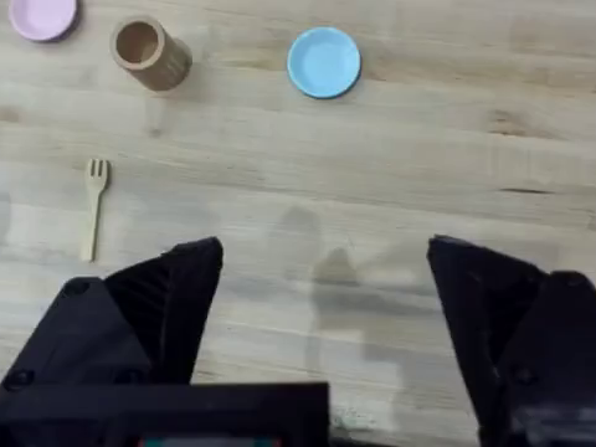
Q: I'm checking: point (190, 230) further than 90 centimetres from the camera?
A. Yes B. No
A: B
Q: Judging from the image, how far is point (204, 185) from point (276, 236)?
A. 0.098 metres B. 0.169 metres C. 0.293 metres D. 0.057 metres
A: A
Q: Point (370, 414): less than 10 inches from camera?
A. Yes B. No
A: B
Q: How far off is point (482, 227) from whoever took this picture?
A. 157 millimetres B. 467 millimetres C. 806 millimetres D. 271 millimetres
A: B
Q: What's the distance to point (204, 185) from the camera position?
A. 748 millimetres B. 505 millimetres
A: B
